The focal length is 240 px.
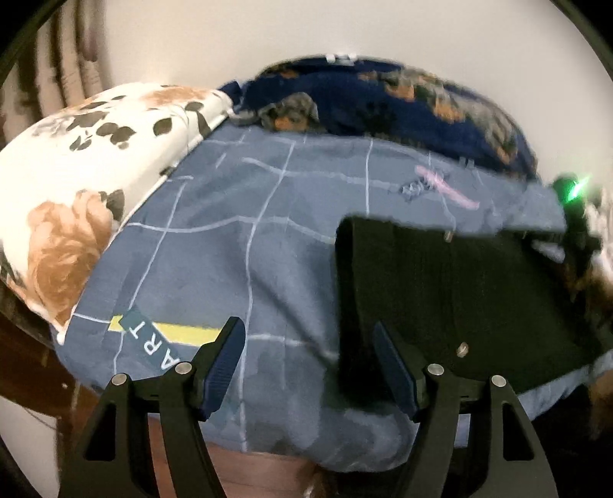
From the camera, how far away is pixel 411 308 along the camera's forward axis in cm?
17.5

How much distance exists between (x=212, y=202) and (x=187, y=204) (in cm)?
3.4

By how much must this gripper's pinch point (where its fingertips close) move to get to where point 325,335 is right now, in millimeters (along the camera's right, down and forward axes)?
(13, 25, 48)

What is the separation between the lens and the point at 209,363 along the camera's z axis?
7.3cm

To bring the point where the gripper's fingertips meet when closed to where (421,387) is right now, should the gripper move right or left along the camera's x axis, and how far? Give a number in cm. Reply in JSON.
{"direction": "right", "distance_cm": 3.8}

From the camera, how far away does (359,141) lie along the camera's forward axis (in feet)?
1.23

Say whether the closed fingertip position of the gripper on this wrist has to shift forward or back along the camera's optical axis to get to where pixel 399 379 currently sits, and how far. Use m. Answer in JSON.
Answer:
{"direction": "back", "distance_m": 0.056}

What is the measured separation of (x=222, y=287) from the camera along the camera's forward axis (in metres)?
0.21

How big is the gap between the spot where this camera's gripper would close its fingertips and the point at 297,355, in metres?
0.06

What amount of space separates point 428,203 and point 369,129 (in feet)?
0.64

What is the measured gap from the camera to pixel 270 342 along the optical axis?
0.18 m

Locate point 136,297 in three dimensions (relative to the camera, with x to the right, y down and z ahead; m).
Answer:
(-0.178, 0.040, 0.194)

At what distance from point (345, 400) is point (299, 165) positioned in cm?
31.4

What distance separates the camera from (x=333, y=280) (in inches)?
8.48

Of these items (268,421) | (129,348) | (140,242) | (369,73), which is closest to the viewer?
(268,421)

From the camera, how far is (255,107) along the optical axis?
44.7 cm

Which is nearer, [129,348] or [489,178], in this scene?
[129,348]

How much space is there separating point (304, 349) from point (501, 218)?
39.4cm

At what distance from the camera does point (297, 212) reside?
0.27m

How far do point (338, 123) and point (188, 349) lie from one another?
437 millimetres

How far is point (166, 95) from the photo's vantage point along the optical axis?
37.4cm

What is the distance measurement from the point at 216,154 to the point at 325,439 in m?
0.43

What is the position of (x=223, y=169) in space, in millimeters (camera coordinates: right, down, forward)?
(-128, -136, 324)

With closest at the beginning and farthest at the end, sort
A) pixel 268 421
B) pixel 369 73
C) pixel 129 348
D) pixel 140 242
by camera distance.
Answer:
pixel 268 421 < pixel 129 348 < pixel 140 242 < pixel 369 73

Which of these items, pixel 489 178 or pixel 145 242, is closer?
pixel 145 242

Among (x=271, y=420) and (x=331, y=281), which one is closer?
(x=271, y=420)

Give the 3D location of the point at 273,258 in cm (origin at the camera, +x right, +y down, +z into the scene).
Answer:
(-3.4, -0.1, 22.5)
